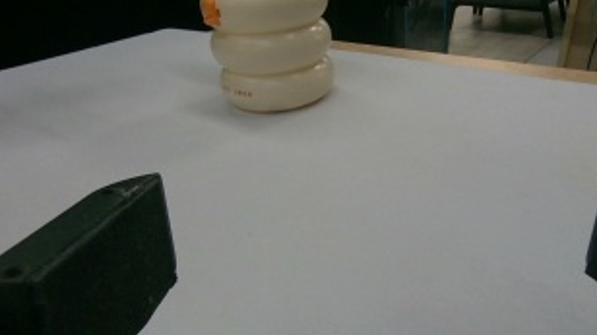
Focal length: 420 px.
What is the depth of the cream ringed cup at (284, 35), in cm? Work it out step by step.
Real size ≈ 9.6 cm
Endpoints: (212, 40), (330, 33)
Size in pixels = √((330 - 212)² + (40 - 33)²) = 118 px
Depth = focal length · real size / size in pixels = 420 · 9.6 / 118 = 34.2 cm
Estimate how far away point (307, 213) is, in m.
0.24
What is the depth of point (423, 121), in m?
0.33
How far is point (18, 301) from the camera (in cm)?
5.3
